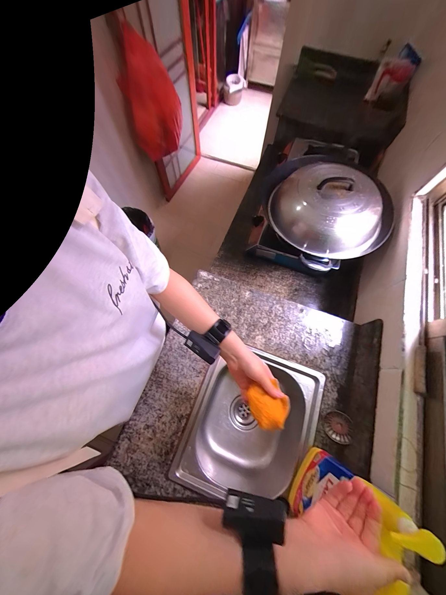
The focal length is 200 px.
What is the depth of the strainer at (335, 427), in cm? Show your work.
Edges: (337, 410), (337, 443)
Physical span: about 8.8 cm
Span in the image = 443 - 410 = 33 px
Distance = focal length * physical span / span in the image = 200 * 8.8 / 33 = 53.3 cm
